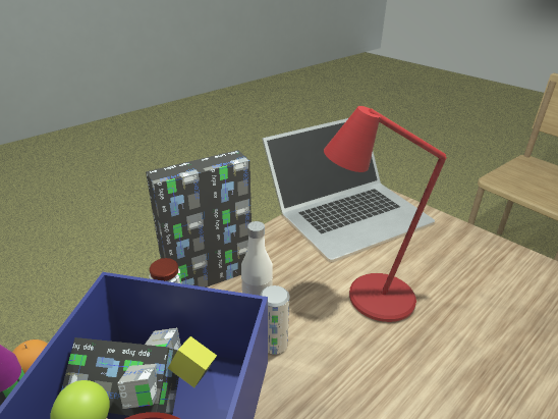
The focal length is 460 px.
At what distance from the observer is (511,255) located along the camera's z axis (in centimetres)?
112.9

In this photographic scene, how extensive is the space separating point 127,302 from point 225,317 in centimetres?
18.5

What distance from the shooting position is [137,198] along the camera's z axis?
9.003 ft

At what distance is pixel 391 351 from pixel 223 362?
320mm

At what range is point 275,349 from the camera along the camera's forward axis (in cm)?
85.2

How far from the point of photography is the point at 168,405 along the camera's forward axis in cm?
66.8

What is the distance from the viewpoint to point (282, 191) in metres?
1.249

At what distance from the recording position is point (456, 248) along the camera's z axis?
1.149 m

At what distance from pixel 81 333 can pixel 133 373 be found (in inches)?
6.37

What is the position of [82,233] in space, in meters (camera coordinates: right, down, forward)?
(-1.063, 0.132, 2.435)

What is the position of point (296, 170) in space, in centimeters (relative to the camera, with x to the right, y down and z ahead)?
(4.8, -10.7, 127.0)

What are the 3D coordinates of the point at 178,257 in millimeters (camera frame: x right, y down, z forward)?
(-207, 99, 933)

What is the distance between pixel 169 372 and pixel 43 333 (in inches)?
57.68

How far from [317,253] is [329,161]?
315mm

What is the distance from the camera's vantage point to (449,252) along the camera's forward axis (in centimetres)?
113.5

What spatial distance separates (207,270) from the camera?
3.251 ft

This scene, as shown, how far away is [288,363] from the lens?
0.849 m
